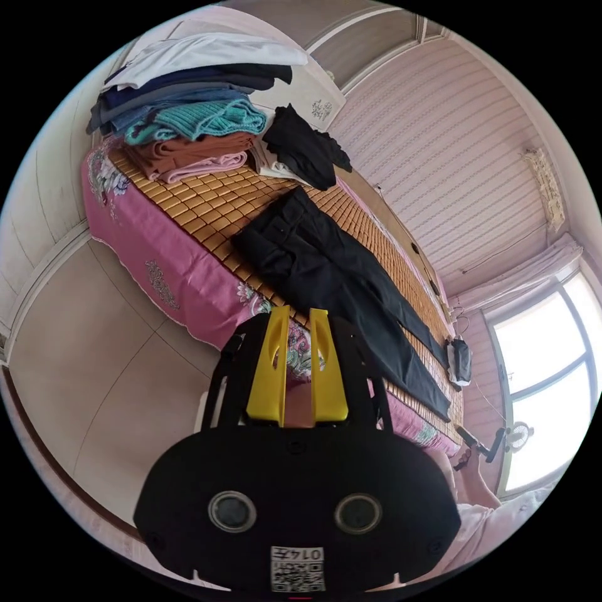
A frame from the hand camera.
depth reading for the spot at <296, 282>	11.1 inches
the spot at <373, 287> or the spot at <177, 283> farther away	the spot at <373, 287>
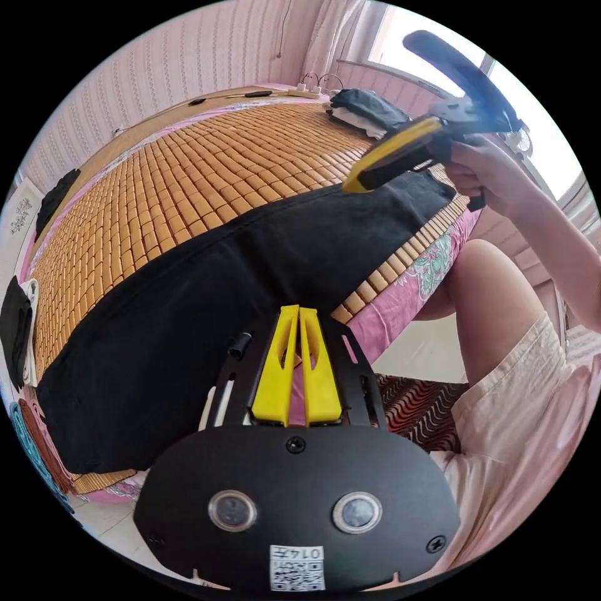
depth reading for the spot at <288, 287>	7.3 inches
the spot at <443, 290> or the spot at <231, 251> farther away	the spot at <443, 290>
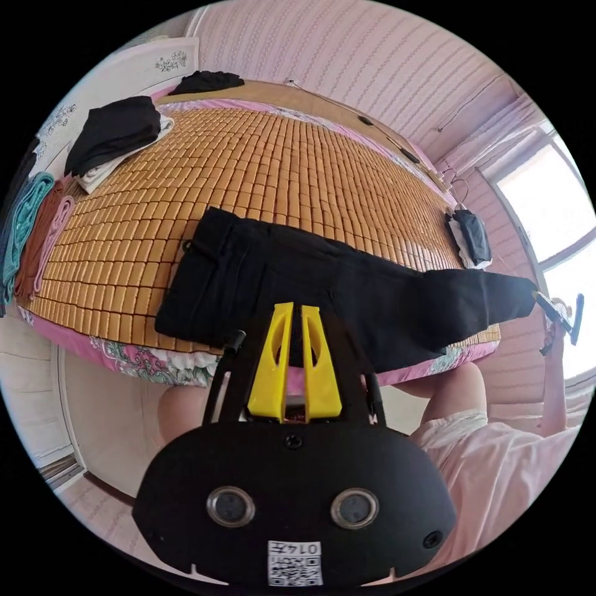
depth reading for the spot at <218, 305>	7.7 inches
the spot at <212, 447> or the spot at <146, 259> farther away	the spot at <146, 259>
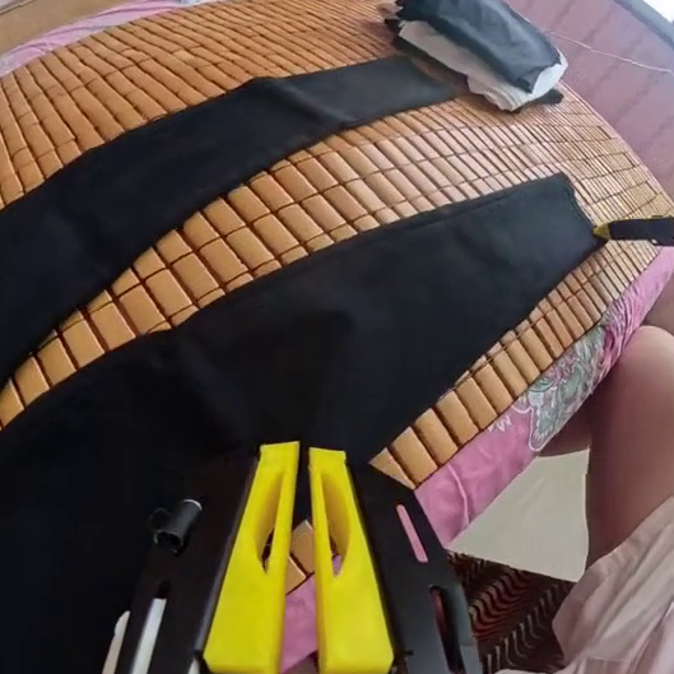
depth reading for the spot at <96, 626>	5.2 inches
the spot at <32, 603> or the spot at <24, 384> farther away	the spot at <24, 384>
